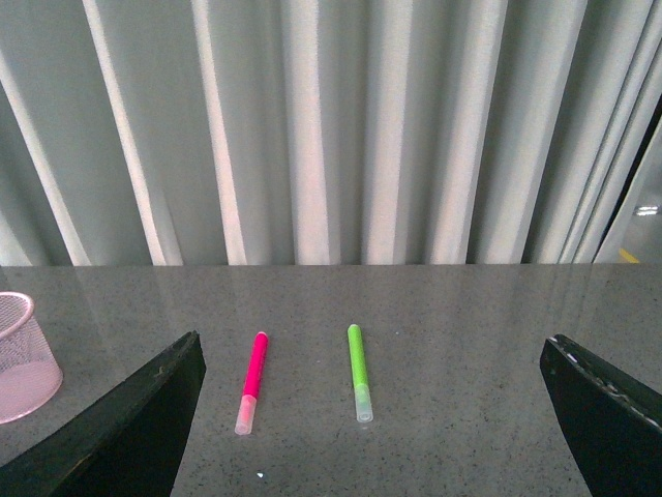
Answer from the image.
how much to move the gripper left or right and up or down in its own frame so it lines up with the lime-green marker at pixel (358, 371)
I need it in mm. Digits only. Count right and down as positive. 20, 265
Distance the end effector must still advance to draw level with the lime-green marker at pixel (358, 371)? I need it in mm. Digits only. 248
